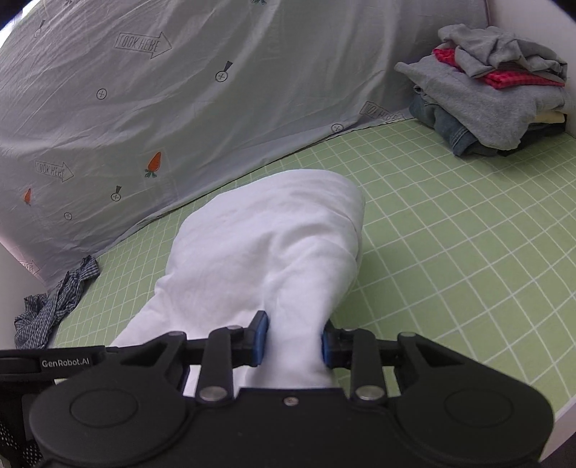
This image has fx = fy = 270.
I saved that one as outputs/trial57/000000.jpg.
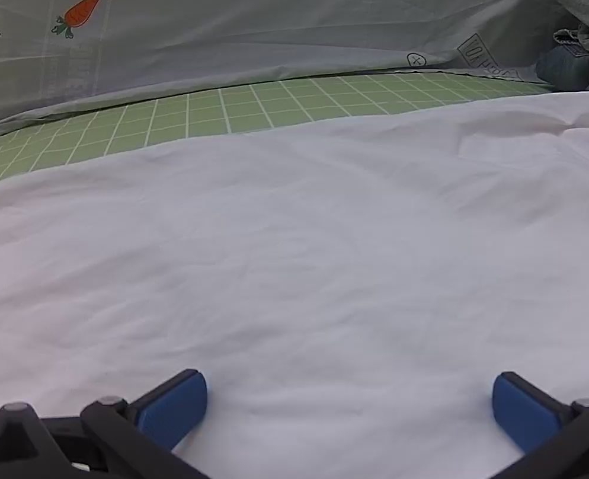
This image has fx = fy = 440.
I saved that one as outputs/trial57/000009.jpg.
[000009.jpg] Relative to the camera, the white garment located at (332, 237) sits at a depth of 205 mm.
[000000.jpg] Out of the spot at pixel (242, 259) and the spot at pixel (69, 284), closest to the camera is the spot at pixel (242, 259).
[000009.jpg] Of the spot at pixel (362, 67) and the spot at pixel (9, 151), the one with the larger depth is the spot at pixel (362, 67).
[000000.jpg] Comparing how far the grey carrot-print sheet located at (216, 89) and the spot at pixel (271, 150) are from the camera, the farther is the spot at pixel (271, 150).
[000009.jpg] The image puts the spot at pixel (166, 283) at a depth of 181 mm.
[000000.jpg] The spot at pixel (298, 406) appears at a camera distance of 53 mm.
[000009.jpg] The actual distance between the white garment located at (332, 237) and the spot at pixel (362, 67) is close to 419 mm.
